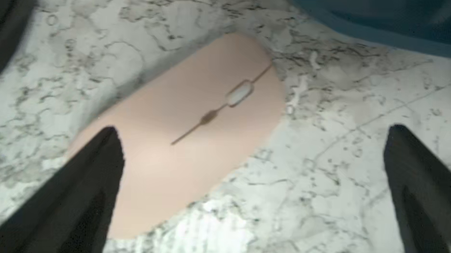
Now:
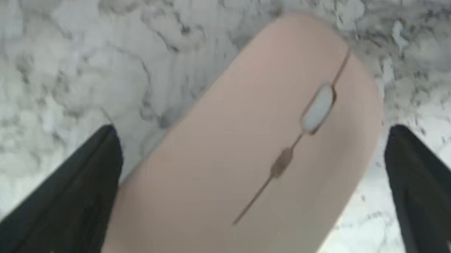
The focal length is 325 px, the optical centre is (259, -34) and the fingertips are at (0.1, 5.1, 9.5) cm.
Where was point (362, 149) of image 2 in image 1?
[268, 127]
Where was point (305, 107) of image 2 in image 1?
[230, 90]
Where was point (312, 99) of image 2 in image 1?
[235, 87]
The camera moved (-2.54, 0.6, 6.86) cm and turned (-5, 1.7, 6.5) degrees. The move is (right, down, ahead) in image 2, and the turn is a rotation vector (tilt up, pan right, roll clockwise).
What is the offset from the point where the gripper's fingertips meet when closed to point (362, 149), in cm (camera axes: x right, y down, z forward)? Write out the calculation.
Same point in image 1: (268, 127)
Lens distortion: small
Corrected for the turn = (268, 127) rotated by (5, -1.7, -6.5) degrees = (274, 92)
Shift in x = 274 - 362 = -88 px
Pixels from centre = 274 - 259 = 15 px
Depth = (focal length · move right - pixels from centre · move ahead) / shift = (325 · (-2.54) - 15 · 6.86) / (-88) = (-825.5 - 102.9) / (-88) = -928.4 / (-88) = 10.5 cm
Right of the camera ≈ 3.4 cm
Down from the camera ≈ 5.5 cm
Offset = (right, down, depth) - fingertips = (3.4, 5.5, 10.5) - (0.1, 5.1, 9.5) = (3.3, 0.4, 1.0) cm
Between the fingers? maybe
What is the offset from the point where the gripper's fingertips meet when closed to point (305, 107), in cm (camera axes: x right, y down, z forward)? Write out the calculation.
Same point in image 1: (230, 90)
Lens distortion: small
Corrected for the turn = (230, 90) rotated by (5, -1.7, -6.5) degrees = (234, 62)
Shift in x = 234 - 305 = -71 px
Pixels from centre = 234 - 259 = -25 px
Depth = (focal length · move right - pixels from centre · move ahead) / shift = (325 · (-2.54) - (-25) · 6.86) / (-71) = (-825.5 - (-171.5)) / (-71) = -654 / (-71) = 9.2 cm
Right of the camera ≈ 1.3 cm
Down from the camera ≈ 3.7 cm
Offset = (right, down, depth) - fingertips = (1.3, 3.7, 9.2) - (0.1, 5.1, 9.5) = (1.2, -1.4, -0.3) cm
Between the fingers? maybe
